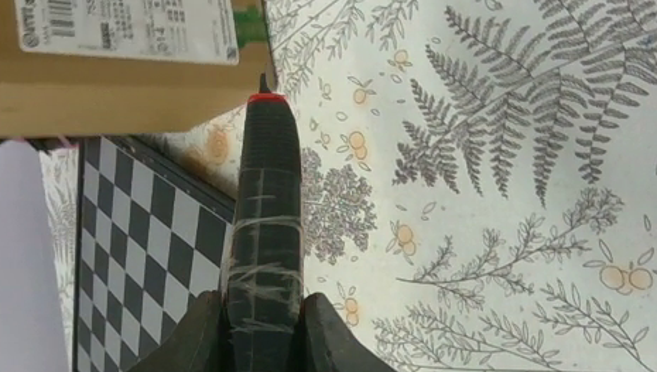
ok so the spot at pixel 110,215 and the spot at pixel 493,123, which one is further away from the camera in this shot
Reply in plain English. Answer: My answer is the spot at pixel 110,215.
What is the distance between the camera and the spot at pixel 253,364? Reply in plain English. Answer: The depth is 11.8 cm.
The spot at pixel 60,92 is how far from the camera? Reply in plain English. Answer: Roughly 31.5 cm.
What's the z-distance of the spot at pixel 57,116 from the camera? Reply in plain English. Answer: The spot at pixel 57,116 sits about 35.1 cm away.
Can you measure the spot at pixel 253,364 to the spot at pixel 110,215? Reply in plain English. Answer: The distance is about 47.4 cm.
